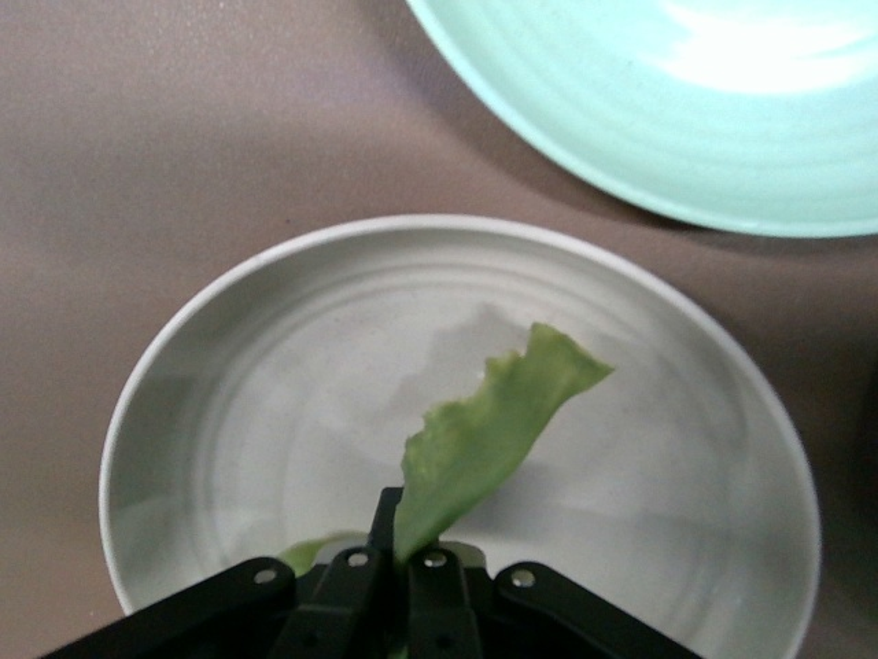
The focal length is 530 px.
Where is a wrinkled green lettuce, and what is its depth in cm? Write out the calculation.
Location: (494, 427)
Endpoints: (396, 509), (579, 345)
Apparent size = √((579 − 396)² + (509 − 345)²) = 246 px
Actual size ≈ 6.4 cm
Depth = focal length × actual size / apparent size = 530 × 6.4 / 246 = 13.8 cm
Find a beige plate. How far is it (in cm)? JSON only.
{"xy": [262, 400], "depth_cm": 15.6}
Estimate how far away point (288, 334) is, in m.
0.15
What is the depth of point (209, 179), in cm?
14.7
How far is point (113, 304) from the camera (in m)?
0.16
